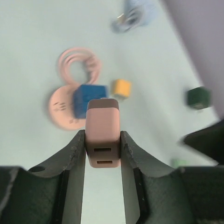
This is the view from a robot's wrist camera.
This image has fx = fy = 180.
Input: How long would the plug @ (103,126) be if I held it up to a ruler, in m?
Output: 0.055m
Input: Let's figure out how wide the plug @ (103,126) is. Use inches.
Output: 1.0in
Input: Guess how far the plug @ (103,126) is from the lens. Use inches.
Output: 5.2in
